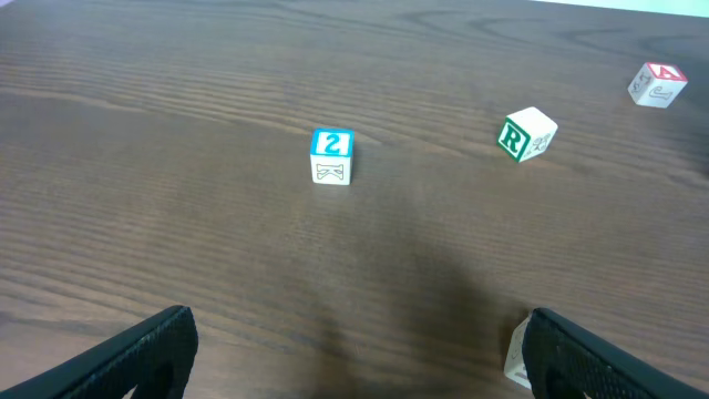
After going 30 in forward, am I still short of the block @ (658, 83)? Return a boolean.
false
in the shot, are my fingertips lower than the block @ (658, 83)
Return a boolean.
True.
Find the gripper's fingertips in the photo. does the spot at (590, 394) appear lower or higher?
The spot at (590, 394) is lower in the photo.
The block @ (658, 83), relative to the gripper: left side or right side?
Confirmed: right.
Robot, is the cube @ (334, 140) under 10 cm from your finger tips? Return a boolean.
false
